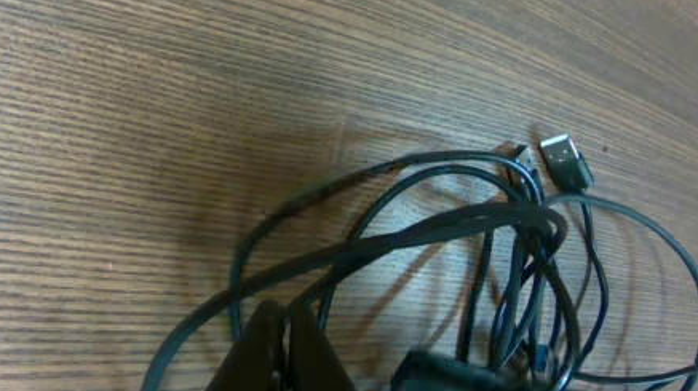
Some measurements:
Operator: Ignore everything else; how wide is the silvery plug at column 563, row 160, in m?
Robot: 0.017m.
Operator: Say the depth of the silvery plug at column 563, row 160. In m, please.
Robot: 0.233m.
